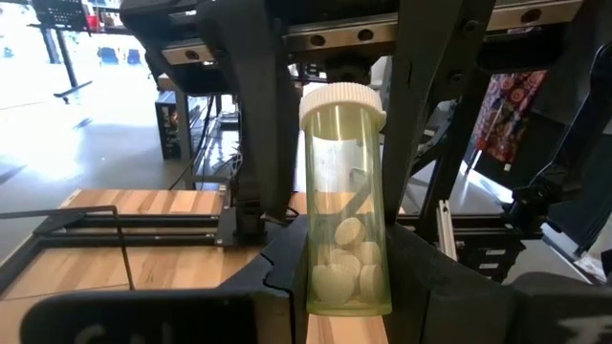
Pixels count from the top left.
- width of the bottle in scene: 2 centimetres
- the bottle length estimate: 6 centimetres
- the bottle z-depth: 9 centimetres
